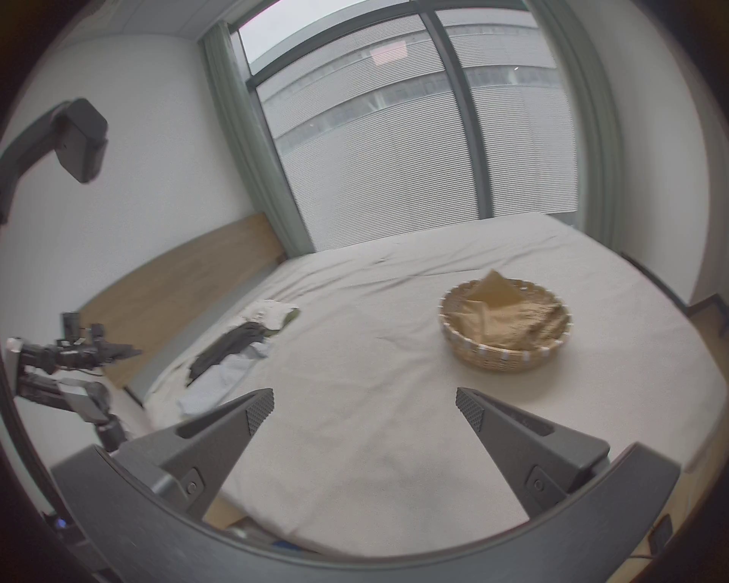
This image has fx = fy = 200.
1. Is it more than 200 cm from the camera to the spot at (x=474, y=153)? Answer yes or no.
no
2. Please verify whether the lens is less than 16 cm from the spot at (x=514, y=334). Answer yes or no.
no
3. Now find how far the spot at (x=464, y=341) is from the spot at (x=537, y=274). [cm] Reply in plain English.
The vector from the spot at (x=537, y=274) to the spot at (x=464, y=341) has a length of 44.6 cm.
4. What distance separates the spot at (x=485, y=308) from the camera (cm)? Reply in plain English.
The depth of the spot at (x=485, y=308) is 39.1 cm.
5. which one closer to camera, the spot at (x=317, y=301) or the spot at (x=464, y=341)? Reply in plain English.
Between the spot at (x=317, y=301) and the spot at (x=464, y=341), the one closer to the camera is the spot at (x=464, y=341).
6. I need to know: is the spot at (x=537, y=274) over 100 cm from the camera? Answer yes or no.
no
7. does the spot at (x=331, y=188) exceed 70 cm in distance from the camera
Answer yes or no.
yes
